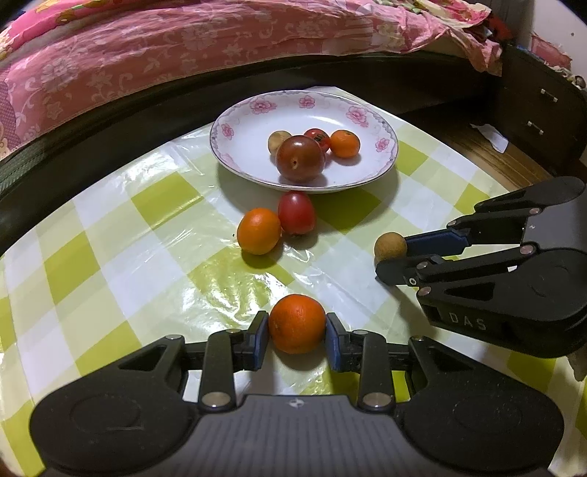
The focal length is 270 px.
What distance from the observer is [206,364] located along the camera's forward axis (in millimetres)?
77

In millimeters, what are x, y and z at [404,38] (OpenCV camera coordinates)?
(214, -427, 384)

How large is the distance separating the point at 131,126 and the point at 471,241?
0.33m

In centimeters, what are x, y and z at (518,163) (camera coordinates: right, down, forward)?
(97.8, -39.9, 85.2)

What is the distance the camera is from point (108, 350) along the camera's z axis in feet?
0.48

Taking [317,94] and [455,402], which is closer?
[455,402]

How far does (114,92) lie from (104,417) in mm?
298

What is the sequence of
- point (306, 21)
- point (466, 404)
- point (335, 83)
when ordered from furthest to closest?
point (335, 83) → point (306, 21) → point (466, 404)

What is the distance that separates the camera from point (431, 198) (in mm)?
239

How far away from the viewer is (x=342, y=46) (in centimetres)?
33.4

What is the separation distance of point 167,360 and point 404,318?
151 mm

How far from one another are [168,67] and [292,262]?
0.25 meters

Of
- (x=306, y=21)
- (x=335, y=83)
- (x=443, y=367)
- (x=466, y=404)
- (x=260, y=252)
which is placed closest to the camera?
(x=466, y=404)

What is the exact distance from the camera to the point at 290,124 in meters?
0.29

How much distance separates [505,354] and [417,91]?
0.63 metres

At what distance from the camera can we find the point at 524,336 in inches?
2.68

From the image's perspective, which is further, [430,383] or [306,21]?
[306,21]

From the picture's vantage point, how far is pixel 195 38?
220mm

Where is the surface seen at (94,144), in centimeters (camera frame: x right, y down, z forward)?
(-21.6, -11.7, 21.4)

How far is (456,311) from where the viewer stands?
3.95 inches

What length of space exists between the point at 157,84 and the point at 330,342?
11.96 inches

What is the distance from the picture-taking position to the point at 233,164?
22.0cm

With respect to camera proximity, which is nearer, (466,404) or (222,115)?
(466,404)
